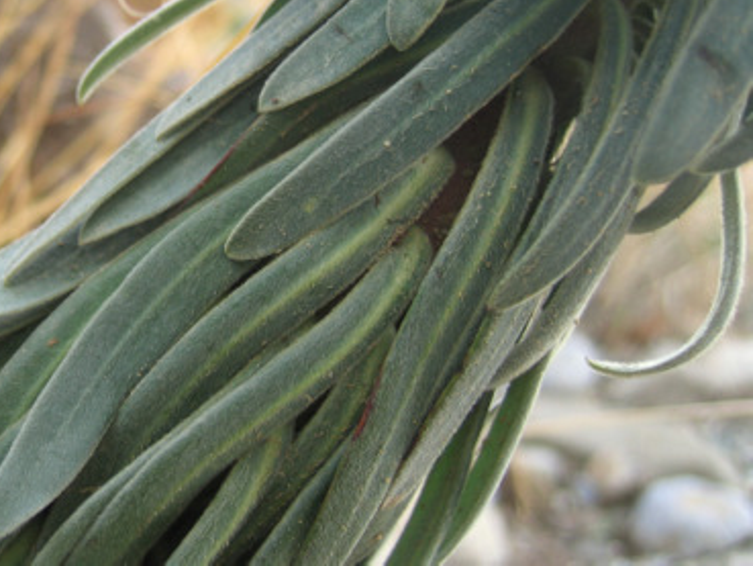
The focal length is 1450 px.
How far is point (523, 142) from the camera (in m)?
0.211
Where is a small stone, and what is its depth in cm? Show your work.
Pixel: (537, 477)
Endpoints: (527, 511), (545, 446)
Apparent span = sqrt((545 - 527)^2 + (511 - 446)^2) = 67 px
Physical span ≈ 2.2 cm
Depth = focal length * physical span / apparent span = 1450 * 2.2 / 67 = 47.6 cm
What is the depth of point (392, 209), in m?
0.211
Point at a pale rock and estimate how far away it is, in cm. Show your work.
Pixel: (625, 448)
Endpoints: (527, 428), (739, 473)
Apparent span = sqrt((739 - 527)^2 + (473 - 428)^2) = 217 px
Physical span ≈ 7.2 cm
Depth = focal length * physical span / apparent span = 1450 * 7.2 / 217 = 48.1 cm
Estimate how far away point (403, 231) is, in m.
0.212
